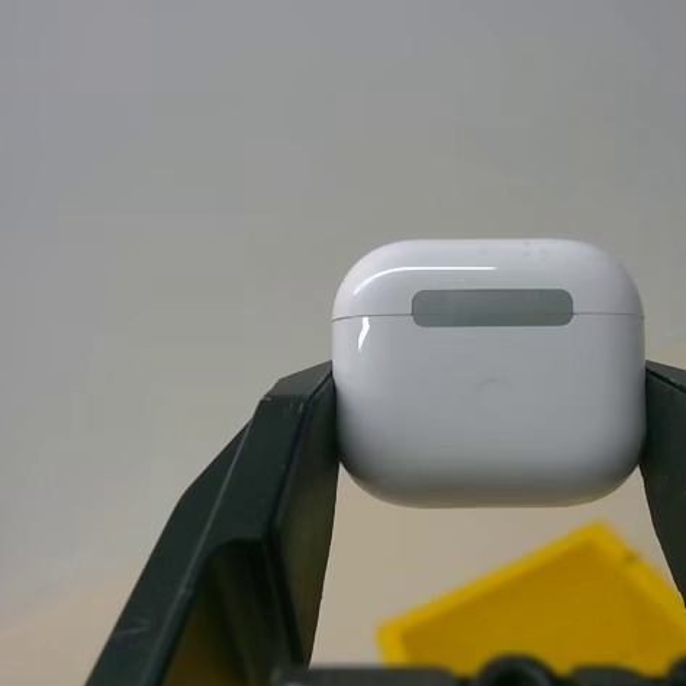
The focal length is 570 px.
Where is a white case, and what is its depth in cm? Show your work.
Position in the image: (488, 374)
Endpoints: (332, 373), (644, 373)
Span in the image = 644 - 332 = 312 px
Actual span ≈ 4.9 cm
Distance = focal length * actual span / span in the image = 570 * 4.9 / 312 = 9.0 cm
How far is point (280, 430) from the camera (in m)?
0.073
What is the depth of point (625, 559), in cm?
22.6
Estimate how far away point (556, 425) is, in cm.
8.6
